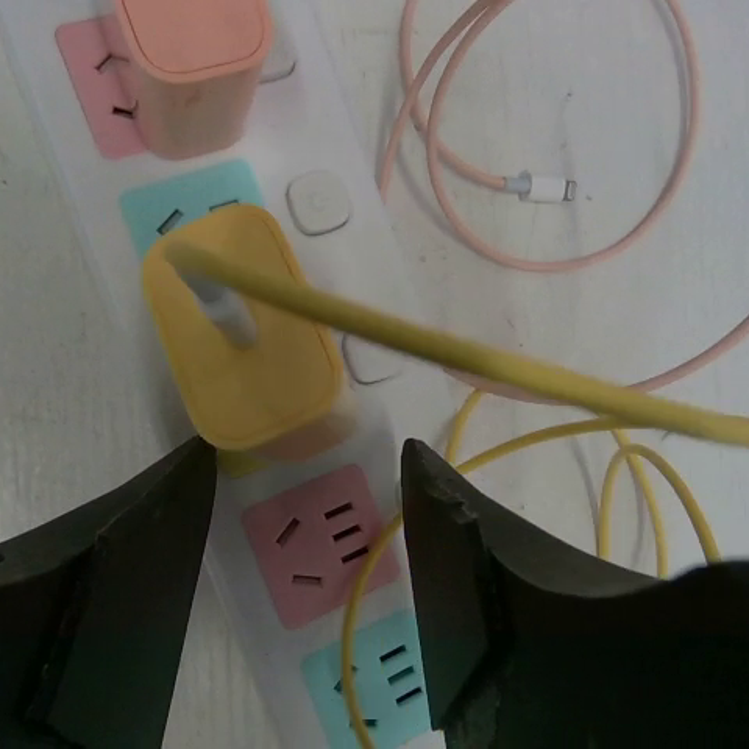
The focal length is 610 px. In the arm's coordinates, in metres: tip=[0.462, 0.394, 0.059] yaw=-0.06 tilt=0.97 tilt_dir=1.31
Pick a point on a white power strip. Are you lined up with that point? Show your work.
White power strip: pixel (301, 133)
Going straight down, the gripper lands at: (279, 445)
Offset right in the picture ≈ 0.006 m
Offset up in the picture ≈ 0.096 m
Picture right, in the arm's axes = (cos(yaw), sin(yaw)) = (cos(-0.06), sin(-0.06)) = (0.998, -0.060)
Picture up, in the arm's axes = (-sin(yaw), cos(yaw)) = (0.060, 0.998)
Move = offset right × picture right + offset up × picture up = 0.006 × (0.998, -0.060) + 0.096 × (0.060, 0.998) = (0.012, 0.095) m
New position = tip + move = (0.462, 0.394) + (0.012, 0.095) = (0.474, 0.489) m
Length of the move = √(0.012² + 0.095²) = 0.096 m
Lined up (within 0.02 m)? 0.096 ≥ 0.02, so no
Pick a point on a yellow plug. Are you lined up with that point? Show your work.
Yellow plug: pixel (284, 394)
Going straight down, the gripper lands at: (279, 445)
Offset right in the picture ≈ -0.011 m
Offset up in the picture ≈ 0.013 m
Picture right, in the arm's axes = (cos(yaw), sin(yaw)) = (cos(-0.06), sin(-0.06)) = (0.998, -0.060)
Picture up, in the arm's axes = (-sin(yaw), cos(yaw)) = (0.060, 0.998)
Move = offset right × picture right + offset up × picture up = -0.011 × (0.998, -0.060) + 0.013 × (0.060, 0.998) = (-0.010, 0.014) m
New position = tip + move = (0.462, 0.394) + (-0.010, 0.014) = (0.452, 0.408) m
Length of the move = √((-0.010)² + 0.014²) = 0.017 m
Lined up (within 0.02 m)? 0.017 < 0.02, so yes
